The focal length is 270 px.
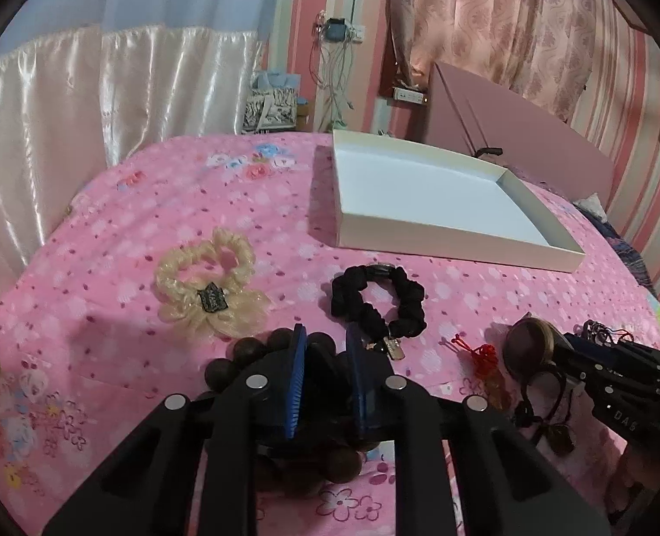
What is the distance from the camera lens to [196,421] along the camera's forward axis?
61mm

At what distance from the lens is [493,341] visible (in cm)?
16.5

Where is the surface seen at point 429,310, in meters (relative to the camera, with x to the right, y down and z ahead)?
(0.072, 0.030, 0.181)

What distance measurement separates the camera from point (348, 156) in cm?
36.5

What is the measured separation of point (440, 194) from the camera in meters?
0.322

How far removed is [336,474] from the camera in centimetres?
9.2

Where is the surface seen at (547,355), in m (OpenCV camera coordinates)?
(0.139, 0.056, 0.121)

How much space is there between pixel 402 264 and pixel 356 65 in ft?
3.958

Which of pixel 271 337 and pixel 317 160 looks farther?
pixel 317 160

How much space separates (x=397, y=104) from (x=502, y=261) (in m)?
1.199

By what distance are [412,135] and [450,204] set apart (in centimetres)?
113.0

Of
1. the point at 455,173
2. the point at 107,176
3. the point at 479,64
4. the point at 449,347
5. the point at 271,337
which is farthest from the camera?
the point at 479,64

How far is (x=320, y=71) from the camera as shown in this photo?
3.267ft

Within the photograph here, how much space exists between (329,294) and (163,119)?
53.9cm

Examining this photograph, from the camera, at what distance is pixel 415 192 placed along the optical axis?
0.313 meters

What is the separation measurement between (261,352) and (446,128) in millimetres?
1320

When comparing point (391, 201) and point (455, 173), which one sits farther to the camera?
point (455, 173)

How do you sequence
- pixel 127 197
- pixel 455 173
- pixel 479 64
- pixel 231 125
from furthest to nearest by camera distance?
pixel 479 64 > pixel 231 125 > pixel 455 173 > pixel 127 197

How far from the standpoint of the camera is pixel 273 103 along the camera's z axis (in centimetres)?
73.7

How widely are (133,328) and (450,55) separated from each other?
4.933 feet

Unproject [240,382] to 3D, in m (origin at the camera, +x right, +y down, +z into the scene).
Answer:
(-0.028, 0.036, 0.075)

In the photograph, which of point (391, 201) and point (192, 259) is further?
point (391, 201)

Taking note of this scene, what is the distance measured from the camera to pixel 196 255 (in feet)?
0.571
